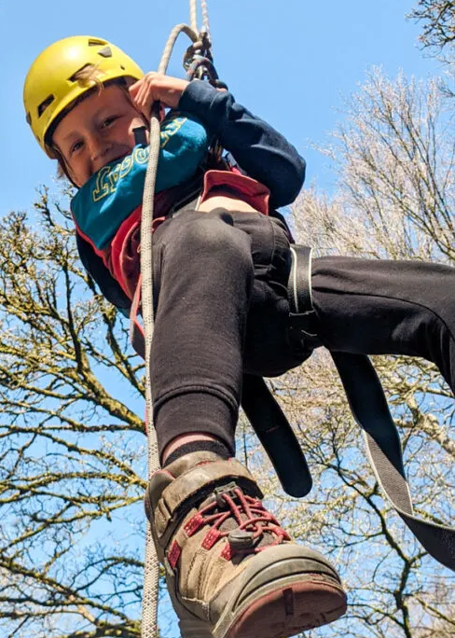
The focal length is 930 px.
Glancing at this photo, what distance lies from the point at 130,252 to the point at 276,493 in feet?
17.5

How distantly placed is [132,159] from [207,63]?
48 cm

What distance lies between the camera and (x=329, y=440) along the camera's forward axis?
6.20 m

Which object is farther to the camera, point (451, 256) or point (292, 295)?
point (451, 256)

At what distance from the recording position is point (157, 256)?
202 centimetres

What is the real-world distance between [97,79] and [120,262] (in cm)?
62

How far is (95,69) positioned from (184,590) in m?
1.58

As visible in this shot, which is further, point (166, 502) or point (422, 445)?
point (422, 445)

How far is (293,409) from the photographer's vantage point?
810 cm

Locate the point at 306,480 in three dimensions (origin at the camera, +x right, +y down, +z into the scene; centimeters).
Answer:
(19, 39, 228)

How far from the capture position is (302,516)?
22.7 feet

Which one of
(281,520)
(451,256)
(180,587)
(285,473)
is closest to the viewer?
(180,587)

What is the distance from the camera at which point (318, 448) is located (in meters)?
6.28

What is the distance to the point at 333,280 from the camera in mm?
2021

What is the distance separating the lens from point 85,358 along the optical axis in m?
7.52

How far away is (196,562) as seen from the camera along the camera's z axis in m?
1.51

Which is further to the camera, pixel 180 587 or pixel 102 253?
pixel 102 253

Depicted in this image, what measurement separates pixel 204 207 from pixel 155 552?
0.90 meters

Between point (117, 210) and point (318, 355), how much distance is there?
7121 millimetres

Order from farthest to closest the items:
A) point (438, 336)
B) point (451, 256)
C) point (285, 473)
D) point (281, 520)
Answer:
point (451, 256), point (281, 520), point (285, 473), point (438, 336)

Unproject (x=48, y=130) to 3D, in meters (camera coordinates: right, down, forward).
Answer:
(-0.49, -0.52, 2.57)

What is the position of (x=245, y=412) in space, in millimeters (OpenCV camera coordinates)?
(46, 237, 2381)

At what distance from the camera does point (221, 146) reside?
236cm
